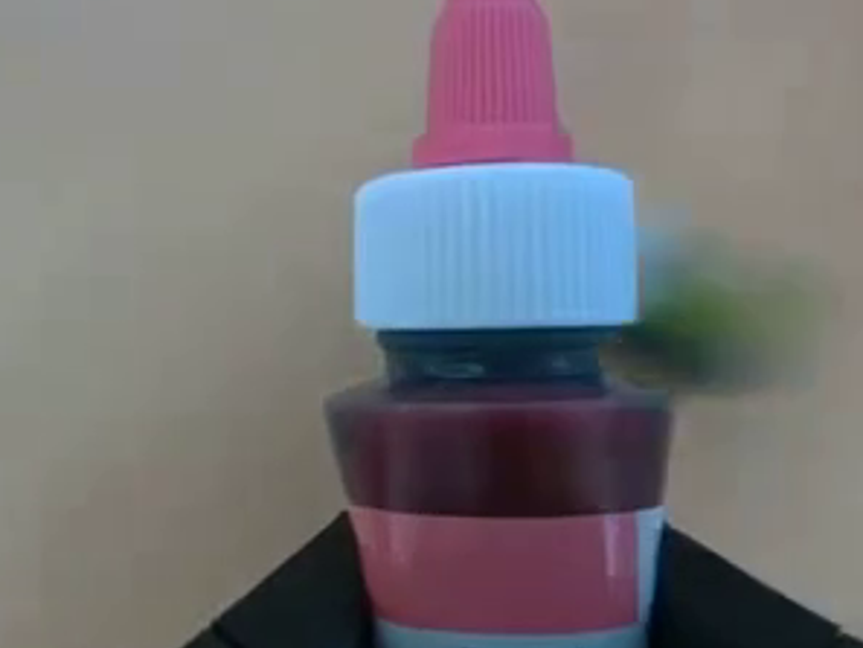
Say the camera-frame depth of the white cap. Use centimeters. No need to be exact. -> It's roughly 8 centimeters from the lens.
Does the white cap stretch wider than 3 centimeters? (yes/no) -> No.
